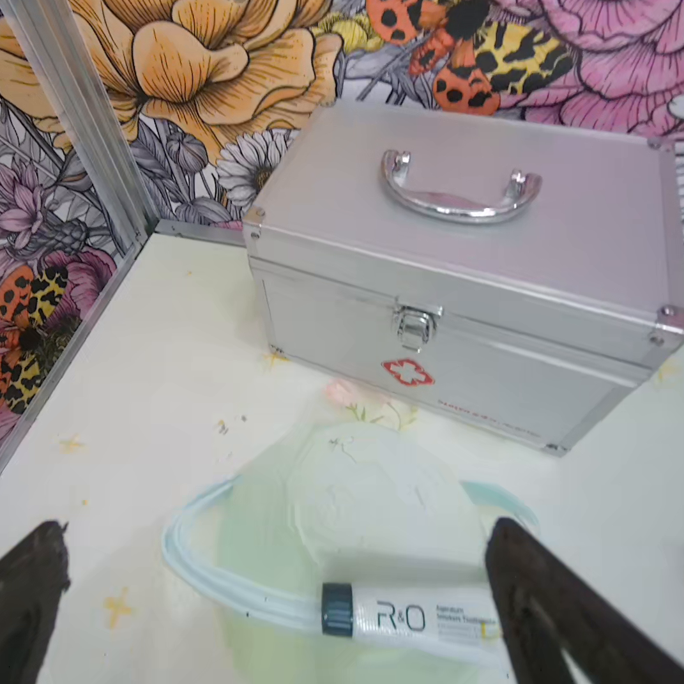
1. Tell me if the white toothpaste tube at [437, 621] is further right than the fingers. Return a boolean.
True
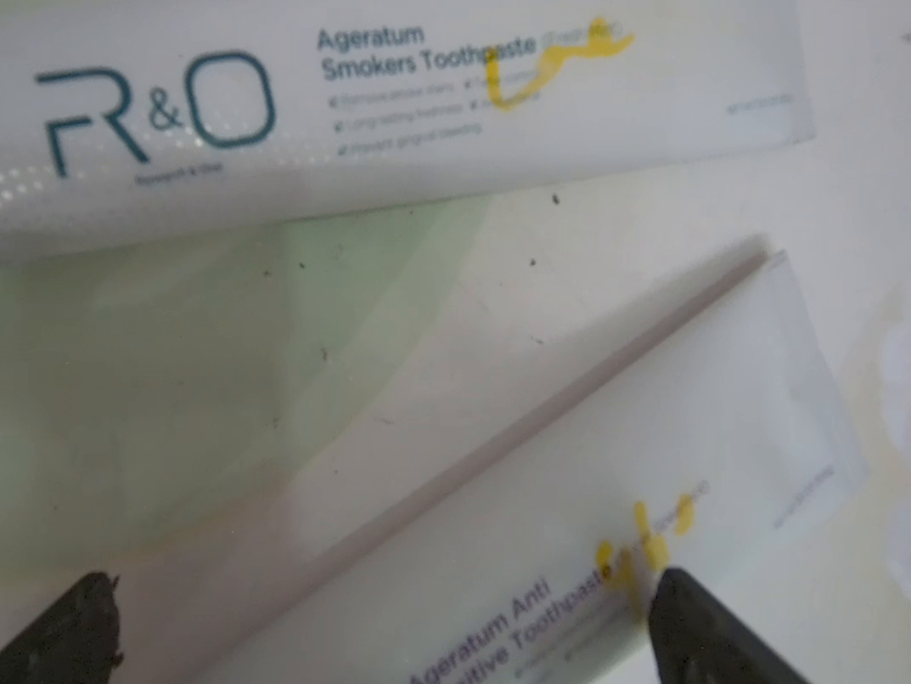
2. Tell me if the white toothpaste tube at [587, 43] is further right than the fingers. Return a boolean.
True
